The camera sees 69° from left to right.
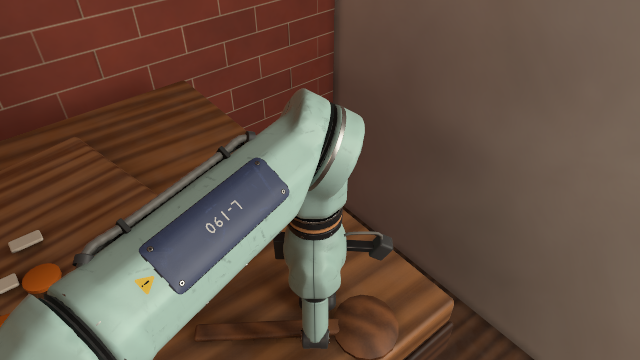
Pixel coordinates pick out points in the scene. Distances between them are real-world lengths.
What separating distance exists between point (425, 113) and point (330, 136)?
3.735ft

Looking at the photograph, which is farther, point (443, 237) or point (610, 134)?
point (443, 237)

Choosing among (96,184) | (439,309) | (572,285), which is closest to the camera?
(439,309)

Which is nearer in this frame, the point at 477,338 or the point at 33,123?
the point at 33,123

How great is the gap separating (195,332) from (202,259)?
0.361 m

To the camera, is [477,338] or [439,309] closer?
[439,309]

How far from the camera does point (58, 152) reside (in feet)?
2.973

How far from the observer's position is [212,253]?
0.305 m

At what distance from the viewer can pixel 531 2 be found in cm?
106.0

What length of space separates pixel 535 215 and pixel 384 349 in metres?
0.881

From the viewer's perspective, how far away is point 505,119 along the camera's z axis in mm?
1244

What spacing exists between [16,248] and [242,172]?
0.550m

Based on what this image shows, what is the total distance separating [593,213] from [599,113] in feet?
0.869

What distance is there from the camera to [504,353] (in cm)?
156.4

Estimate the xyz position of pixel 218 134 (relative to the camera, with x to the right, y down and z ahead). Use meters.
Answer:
(-0.216, -0.097, 0.983)

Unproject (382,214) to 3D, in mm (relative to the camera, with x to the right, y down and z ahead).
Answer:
(256, 142, 1896)

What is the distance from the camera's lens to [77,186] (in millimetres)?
828

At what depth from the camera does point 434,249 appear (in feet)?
5.646

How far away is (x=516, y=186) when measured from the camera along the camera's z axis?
51.46 inches

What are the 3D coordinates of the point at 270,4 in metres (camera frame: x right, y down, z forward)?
(-0.153, -0.541, 1.426)

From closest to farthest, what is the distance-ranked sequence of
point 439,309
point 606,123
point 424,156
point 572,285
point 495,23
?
1. point 439,309
2. point 606,123
3. point 495,23
4. point 572,285
5. point 424,156

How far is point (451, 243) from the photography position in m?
1.631

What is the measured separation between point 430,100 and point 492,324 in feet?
2.726
